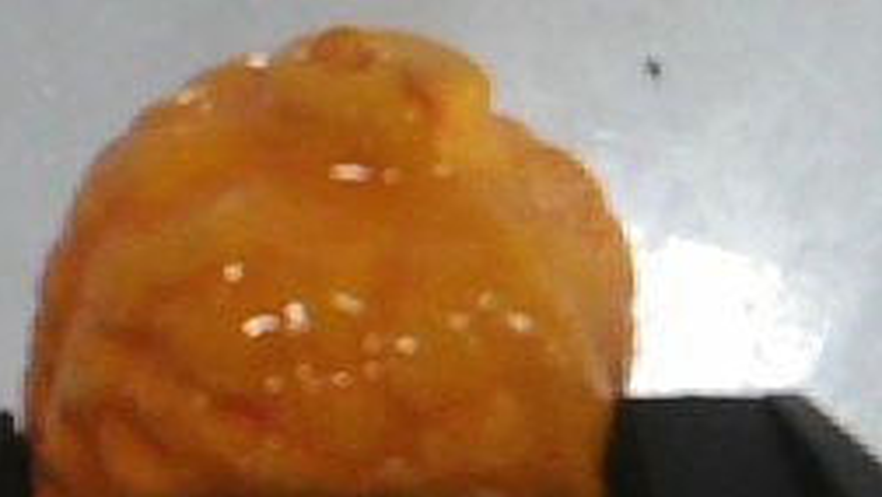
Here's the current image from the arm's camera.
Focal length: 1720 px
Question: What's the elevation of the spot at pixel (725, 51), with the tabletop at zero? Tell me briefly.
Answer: It's 0.000 metres up.

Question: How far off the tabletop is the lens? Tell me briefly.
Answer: The camera is at 0.184 metres.

